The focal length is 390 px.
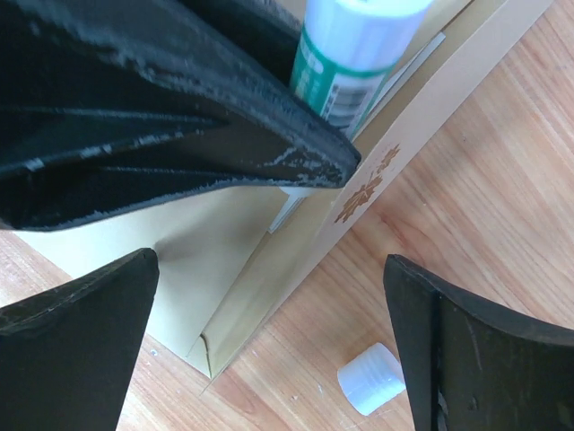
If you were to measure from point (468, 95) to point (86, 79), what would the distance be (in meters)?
0.124

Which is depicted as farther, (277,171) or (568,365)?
(277,171)

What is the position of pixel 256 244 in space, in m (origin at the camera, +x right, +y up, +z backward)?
(-0.012, -0.012, -0.153)

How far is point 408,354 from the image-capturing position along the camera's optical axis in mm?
118

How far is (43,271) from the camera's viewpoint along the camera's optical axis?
16.2 cm

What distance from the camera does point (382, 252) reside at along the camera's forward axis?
0.500 ft

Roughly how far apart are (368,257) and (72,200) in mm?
107

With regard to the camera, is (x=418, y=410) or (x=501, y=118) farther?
(x=501, y=118)

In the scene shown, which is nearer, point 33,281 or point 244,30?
point 244,30

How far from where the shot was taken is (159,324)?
16.5 cm

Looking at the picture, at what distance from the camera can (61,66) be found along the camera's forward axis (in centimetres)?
6.1

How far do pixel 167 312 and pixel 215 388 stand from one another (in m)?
0.041

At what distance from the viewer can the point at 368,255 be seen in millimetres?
153

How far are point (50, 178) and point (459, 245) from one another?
0.453 ft

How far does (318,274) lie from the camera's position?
0.511ft

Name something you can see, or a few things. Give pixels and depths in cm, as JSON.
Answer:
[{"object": "white cap", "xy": [371, 379], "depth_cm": 14.7}]

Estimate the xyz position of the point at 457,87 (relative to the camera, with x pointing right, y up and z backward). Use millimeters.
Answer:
(58, 43, -129)

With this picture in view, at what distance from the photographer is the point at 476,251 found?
0.492ft
